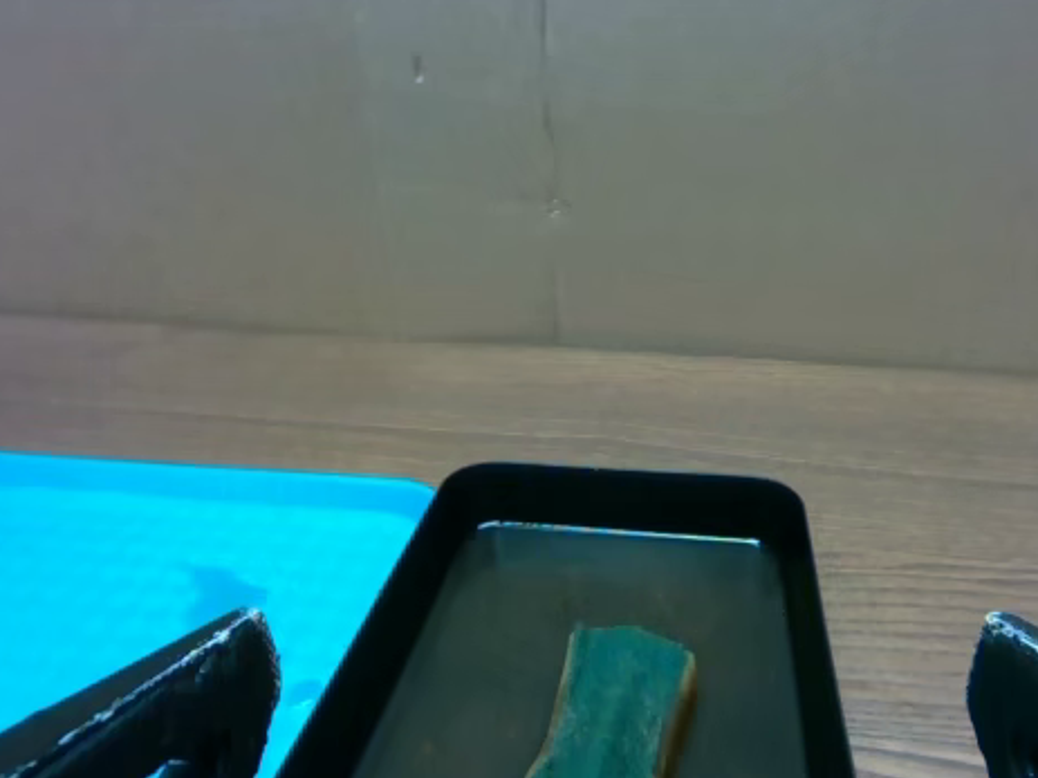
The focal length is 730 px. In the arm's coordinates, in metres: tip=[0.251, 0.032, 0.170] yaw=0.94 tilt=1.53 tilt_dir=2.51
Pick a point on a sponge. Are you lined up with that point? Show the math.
Sponge: pixel (622, 680)
Where the gripper would land, going straight down: below the image
Gap right in the image ~ 0.000 m
Gap up in the image ~ 0.129 m
Image right, in the arm's axes = (cos(yaw), sin(yaw)) = (cos(0.94), sin(0.94)) = (0.590, 0.808)
Image up, in the arm's axes = (-sin(yaw), cos(yaw)) = (-0.808, 0.590)
Move = gap right * image right + gap up * image up = 0.000 * (0.590, 0.808) + 0.129 * (-0.808, 0.590) = (-0.104, 0.076) m
Goal = tip + move = (0.251, 0.032) + (-0.104, 0.076) = (0.147, 0.108) m
Length of the move = sqrt((-0.104)**2 + 0.076**2) = 0.129 m
Lined up (within 0.02 m)? 0.129 >= 0.02, so no
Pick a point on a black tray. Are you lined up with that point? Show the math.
Black tray: pixel (628, 489)
Where the gripper would land, going straight down: below the image
Gap right in the image ~ 0.003 m
Gap up in the image ~ 0.256 m
Image right, in the arm's axes = (cos(yaw), sin(yaw)) = (cos(0.94), sin(0.94)) = (0.590, 0.808)
Image up, in the arm's axes = (-sin(yaw), cos(yaw)) = (-0.808, 0.590)
Move = gap right * image right + gap up * image up = 0.003 * (0.590, 0.808) + 0.256 * (-0.808, 0.590) = (-0.205, 0.153) m
Goal = tip + move = (0.251, 0.032) + (-0.205, 0.153) = (0.046, 0.185) m
Length of the move = sqrt((-0.205)**2 + 0.153**2) = 0.256 m
Lined up (within 0.02 m)? 0.256 >= 0.02, so no
